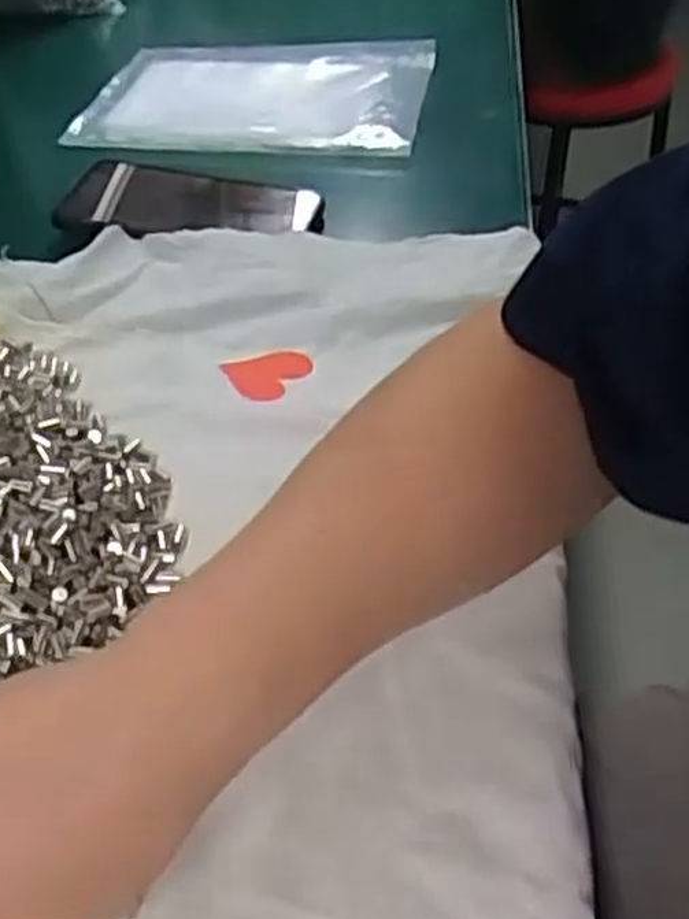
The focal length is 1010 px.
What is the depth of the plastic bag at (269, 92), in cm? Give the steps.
Edges: (94, 99), (426, 99)
Physical size ≈ 25.4 cm
Apparent size = 426 − 94 = 332 px
Depth = focal length × physical size / apparent size = 1010 × 25.4 / 332 = 77.3 cm
